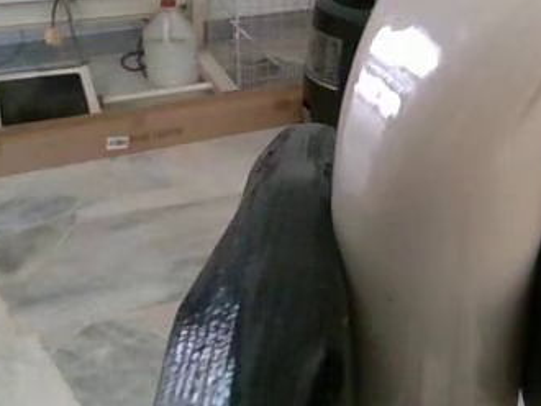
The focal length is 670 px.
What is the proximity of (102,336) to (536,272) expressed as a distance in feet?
3.699

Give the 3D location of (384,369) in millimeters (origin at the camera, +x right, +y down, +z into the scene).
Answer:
(12, 17, 70)

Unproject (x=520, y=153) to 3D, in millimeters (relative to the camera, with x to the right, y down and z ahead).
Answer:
(22, -4, 57)

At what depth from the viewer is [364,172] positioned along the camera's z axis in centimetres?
6.1

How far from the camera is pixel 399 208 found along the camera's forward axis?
0.196 feet

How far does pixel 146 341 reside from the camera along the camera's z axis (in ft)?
3.673

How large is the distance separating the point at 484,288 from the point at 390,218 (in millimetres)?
12

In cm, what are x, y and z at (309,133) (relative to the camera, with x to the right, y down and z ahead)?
(0.5, -0.9, 8.6)

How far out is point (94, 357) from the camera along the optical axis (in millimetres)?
1095

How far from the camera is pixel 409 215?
60mm

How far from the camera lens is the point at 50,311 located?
1.182 meters

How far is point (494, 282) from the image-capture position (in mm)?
62

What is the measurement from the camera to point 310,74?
140.4cm

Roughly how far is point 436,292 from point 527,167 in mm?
15

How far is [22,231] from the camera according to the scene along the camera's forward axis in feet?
4.475
